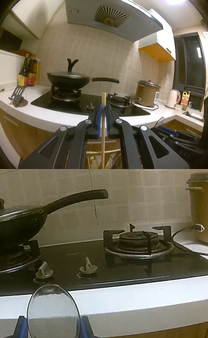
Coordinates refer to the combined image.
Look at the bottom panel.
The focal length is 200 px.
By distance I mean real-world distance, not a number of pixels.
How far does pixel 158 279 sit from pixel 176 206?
1.933ft

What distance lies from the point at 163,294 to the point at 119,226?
1.841 feet

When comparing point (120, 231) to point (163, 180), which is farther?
point (163, 180)

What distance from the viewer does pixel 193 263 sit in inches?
17.99

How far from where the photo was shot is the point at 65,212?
2.713ft

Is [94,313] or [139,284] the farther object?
[139,284]

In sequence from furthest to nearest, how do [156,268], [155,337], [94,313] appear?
[156,268] > [155,337] > [94,313]

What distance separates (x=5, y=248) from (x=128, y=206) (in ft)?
1.78

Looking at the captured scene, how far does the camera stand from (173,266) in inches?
17.67

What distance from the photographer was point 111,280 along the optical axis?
39.4cm

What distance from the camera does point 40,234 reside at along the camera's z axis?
0.84 metres

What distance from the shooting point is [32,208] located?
48.7cm

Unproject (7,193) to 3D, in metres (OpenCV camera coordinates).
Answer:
(-0.409, -0.279, 0.776)

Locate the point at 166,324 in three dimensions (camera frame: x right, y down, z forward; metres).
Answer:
(0.111, 0.115, 0.311)

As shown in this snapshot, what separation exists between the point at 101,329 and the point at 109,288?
89mm

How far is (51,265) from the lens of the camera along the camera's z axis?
0.52 m

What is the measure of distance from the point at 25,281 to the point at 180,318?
337mm

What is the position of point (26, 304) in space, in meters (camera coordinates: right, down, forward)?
(-0.139, 0.092, 0.331)

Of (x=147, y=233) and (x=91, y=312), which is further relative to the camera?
(x=147, y=233)

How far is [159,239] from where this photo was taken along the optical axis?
62.4cm

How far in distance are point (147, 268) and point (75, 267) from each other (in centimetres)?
17.7

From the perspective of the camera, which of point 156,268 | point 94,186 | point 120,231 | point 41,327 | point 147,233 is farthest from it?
point 94,186

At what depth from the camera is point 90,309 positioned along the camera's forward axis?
0.31 metres
